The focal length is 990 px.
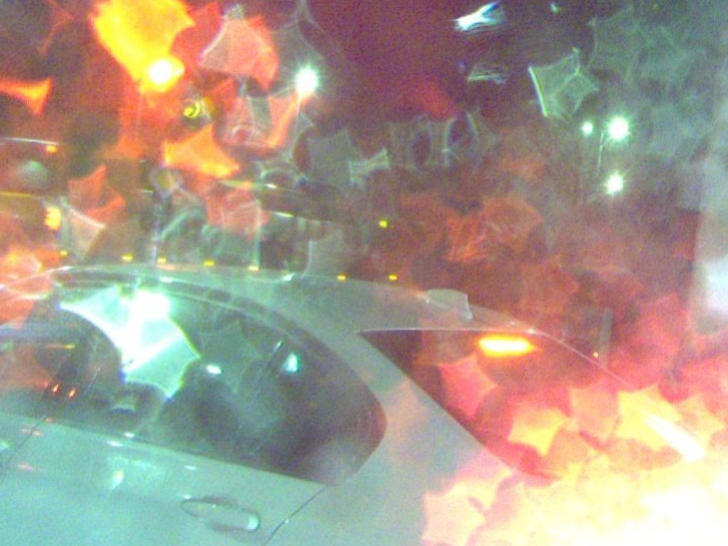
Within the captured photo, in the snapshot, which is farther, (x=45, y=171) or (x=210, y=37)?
(x=210, y=37)

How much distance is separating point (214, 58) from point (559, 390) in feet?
208

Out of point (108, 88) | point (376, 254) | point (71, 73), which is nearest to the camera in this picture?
point (376, 254)

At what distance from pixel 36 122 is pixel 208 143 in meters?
32.3

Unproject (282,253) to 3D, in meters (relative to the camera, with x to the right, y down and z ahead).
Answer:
(-2.55, -0.60, 32.50)

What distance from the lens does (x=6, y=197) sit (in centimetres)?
2450

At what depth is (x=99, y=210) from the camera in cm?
2562

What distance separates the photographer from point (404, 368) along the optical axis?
104 inches

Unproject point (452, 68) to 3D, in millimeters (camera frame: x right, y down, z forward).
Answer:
(2840, -6140, 30658)

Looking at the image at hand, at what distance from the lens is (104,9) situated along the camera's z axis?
65537 millimetres

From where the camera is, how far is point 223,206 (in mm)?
30316

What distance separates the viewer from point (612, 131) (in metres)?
38.0

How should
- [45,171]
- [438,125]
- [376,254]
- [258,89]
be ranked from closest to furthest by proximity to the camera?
[45,171], [438,125], [376,254], [258,89]

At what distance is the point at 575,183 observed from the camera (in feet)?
122

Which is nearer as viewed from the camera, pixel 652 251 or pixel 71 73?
pixel 652 251

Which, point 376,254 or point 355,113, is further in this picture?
point 376,254

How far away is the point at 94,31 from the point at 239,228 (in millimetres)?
39499

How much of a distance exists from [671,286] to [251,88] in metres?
65.0

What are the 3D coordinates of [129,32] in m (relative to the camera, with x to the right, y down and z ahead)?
(-14.73, -14.84, 65.56)

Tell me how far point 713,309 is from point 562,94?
90.3 ft

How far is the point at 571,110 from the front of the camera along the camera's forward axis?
3738 cm

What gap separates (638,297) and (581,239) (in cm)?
275

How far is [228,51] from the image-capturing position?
62.7 metres
